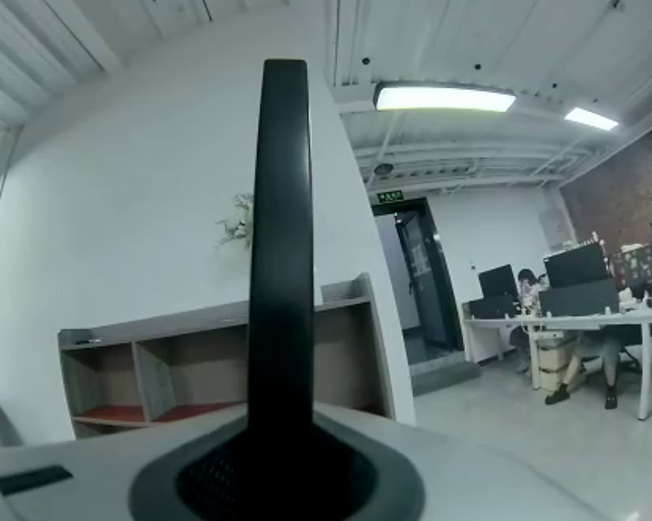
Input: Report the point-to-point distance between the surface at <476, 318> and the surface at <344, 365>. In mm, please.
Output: 3171
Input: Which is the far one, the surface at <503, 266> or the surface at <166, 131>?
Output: surface at <503, 266>
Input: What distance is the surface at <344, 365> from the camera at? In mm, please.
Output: 580
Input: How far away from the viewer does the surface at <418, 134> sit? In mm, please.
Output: 2437
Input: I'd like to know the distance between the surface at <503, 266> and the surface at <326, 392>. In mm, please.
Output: 2977
